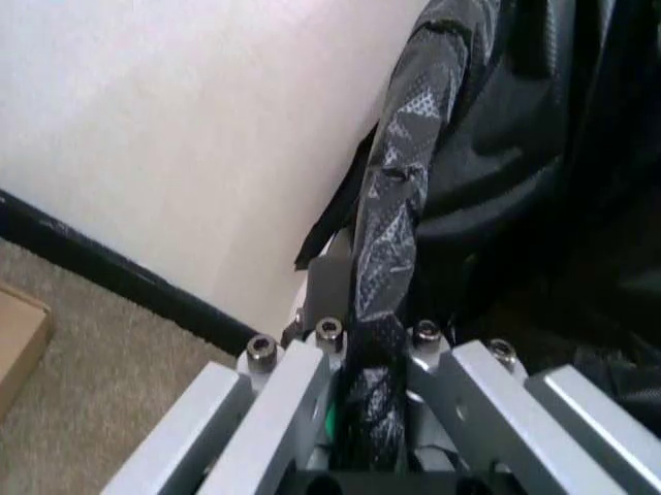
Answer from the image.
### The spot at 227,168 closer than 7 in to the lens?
No.

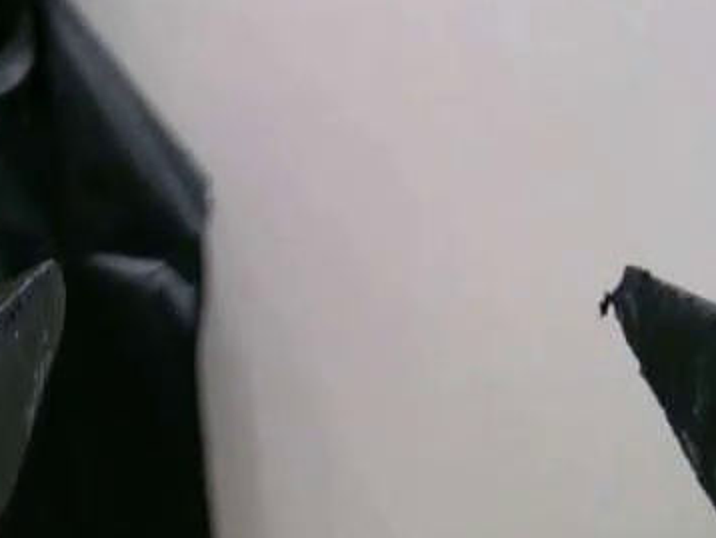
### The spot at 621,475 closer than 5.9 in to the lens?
No.

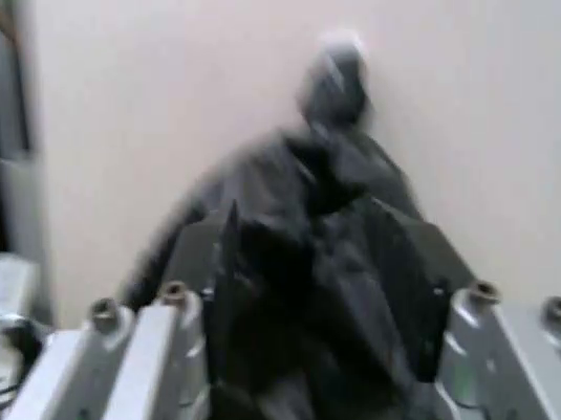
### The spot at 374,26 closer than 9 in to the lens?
No.

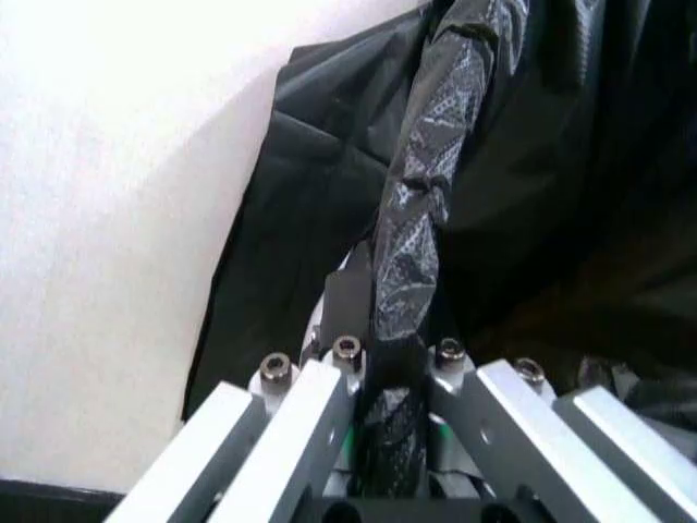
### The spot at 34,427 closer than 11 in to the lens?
No.

